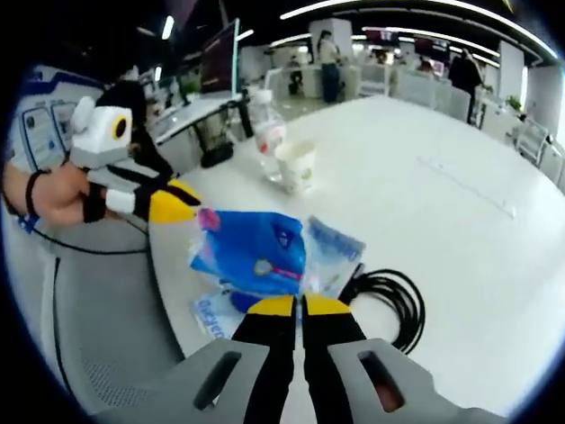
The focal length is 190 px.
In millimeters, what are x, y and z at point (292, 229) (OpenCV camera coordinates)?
(7, 11, 127)

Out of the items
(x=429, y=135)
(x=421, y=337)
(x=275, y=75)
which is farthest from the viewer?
(x=275, y=75)

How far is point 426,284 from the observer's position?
173 mm

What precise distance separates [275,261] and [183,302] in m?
0.186

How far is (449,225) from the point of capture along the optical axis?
218 millimetres

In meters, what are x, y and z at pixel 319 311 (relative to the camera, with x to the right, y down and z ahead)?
(0.018, 0.049, 0.085)

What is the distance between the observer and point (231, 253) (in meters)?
0.156

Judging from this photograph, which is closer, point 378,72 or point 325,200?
point 325,200

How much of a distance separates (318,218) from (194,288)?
0.212 meters

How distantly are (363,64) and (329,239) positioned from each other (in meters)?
2.996

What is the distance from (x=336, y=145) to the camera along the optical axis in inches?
17.41

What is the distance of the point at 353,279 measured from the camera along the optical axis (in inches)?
7.46

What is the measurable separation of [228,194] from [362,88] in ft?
9.494

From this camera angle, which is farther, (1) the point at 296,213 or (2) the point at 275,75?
(2) the point at 275,75

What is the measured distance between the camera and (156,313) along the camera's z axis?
21.4 centimetres

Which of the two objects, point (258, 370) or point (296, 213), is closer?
point (258, 370)

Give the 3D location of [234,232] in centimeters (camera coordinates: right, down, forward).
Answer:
(-4.1, 1.7, 15.7)

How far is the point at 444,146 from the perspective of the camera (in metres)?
0.376

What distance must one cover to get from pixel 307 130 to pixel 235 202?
34.0 cm

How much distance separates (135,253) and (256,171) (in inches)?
12.26

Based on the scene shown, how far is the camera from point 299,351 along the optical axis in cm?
16.0

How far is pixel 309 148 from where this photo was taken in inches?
11.79

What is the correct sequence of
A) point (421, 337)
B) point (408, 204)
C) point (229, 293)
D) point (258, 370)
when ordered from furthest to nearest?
point (408, 204)
point (229, 293)
point (421, 337)
point (258, 370)
